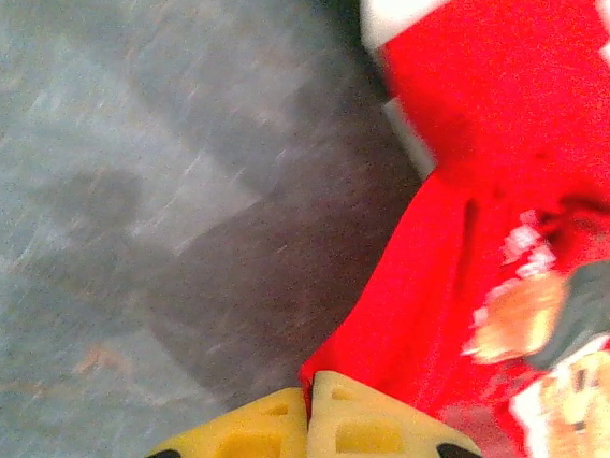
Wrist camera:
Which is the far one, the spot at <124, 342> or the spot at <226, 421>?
the spot at <124, 342>
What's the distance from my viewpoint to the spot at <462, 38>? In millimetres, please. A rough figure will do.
189 millimetres
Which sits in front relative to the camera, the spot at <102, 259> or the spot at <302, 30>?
the spot at <102, 259>
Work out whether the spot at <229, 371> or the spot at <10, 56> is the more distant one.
the spot at <229, 371>
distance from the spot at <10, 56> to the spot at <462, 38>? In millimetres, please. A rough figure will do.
181 millimetres
